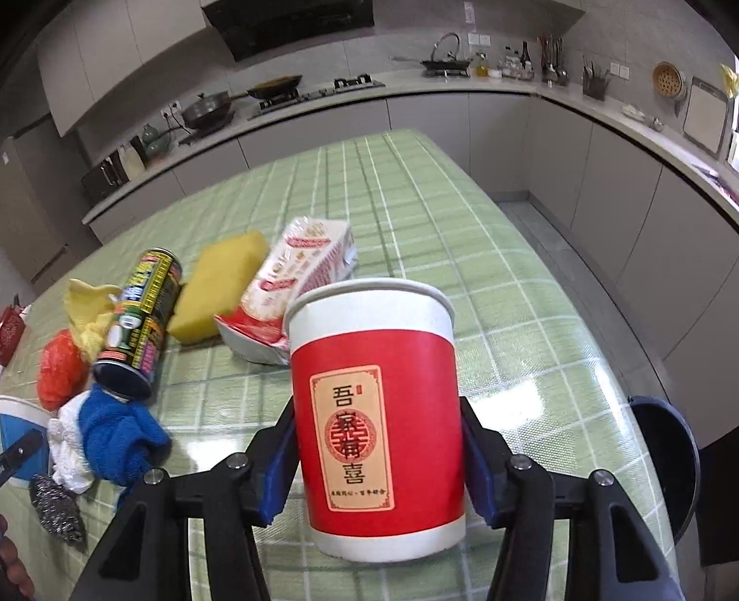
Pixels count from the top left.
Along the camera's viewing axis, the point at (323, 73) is 1.491m out.
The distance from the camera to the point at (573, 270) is 1.302m.
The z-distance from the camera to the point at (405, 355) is 0.082m.
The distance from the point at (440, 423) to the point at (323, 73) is 2.084m.
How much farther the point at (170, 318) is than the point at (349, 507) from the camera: 0.151m.
